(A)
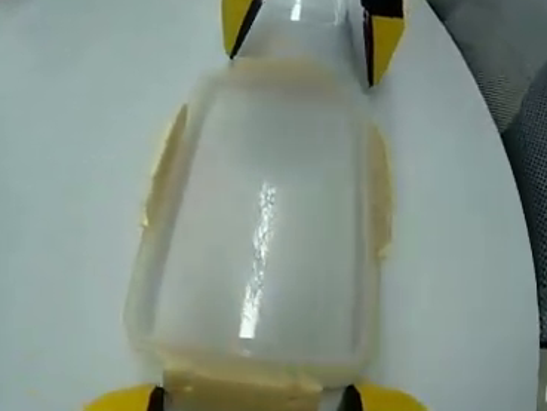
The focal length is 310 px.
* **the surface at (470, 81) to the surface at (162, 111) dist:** 0.250 metres
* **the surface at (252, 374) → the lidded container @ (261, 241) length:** 0.059 metres
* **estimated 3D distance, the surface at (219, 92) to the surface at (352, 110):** 0.082 metres
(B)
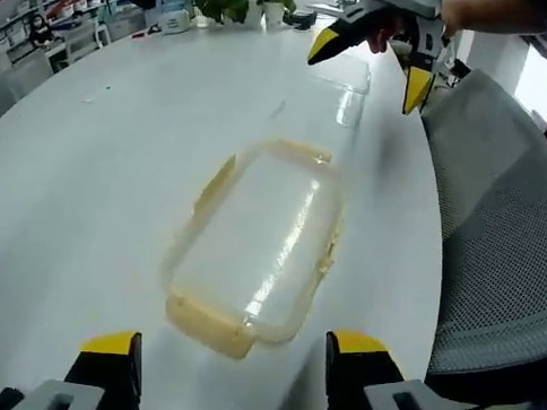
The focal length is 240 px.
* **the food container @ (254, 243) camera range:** 0.177 metres
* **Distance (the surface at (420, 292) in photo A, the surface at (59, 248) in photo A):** 0.182 metres
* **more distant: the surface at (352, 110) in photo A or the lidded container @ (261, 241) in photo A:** the surface at (352, 110) in photo A
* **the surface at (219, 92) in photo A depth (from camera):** 0.189 metres
